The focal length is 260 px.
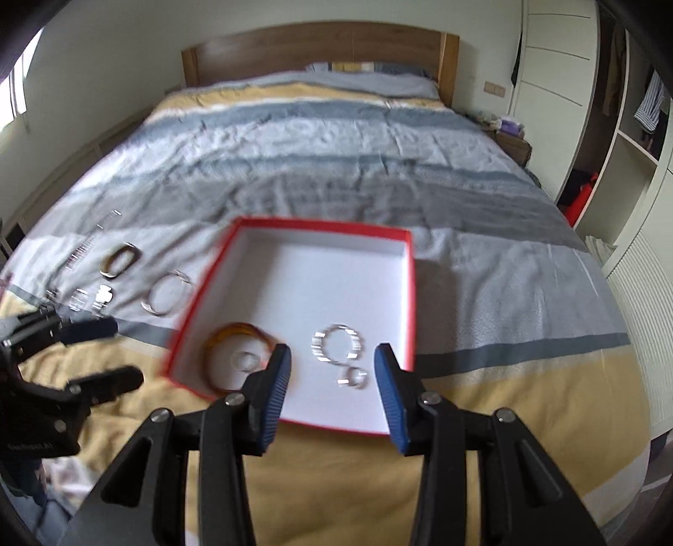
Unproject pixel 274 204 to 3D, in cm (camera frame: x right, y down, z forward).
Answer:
(-9.2, -12.3, 38.6)

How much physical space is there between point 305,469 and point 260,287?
7.52 inches

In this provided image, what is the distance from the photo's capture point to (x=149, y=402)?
0.190 metres

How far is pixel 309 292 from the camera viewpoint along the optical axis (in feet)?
0.899

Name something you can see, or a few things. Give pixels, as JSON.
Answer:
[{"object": "box", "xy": [403, 294]}, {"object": "amber-orange bangle", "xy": [236, 336]}]

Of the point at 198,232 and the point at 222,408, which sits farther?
the point at 198,232

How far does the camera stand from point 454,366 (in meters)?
0.213

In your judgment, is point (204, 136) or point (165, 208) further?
point (204, 136)

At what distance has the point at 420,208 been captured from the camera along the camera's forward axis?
37.3 cm

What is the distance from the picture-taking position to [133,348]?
225mm

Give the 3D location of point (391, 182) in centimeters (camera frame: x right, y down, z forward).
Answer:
(10.4, -17.8, 42.8)

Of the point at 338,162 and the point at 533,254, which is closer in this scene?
the point at 533,254

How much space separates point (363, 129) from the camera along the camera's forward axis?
642 mm

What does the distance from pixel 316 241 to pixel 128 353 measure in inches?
10.47

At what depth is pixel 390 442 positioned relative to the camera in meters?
0.179

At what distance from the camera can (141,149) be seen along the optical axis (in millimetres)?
716

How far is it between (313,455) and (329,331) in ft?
0.384

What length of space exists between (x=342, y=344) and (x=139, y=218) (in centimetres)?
44.8
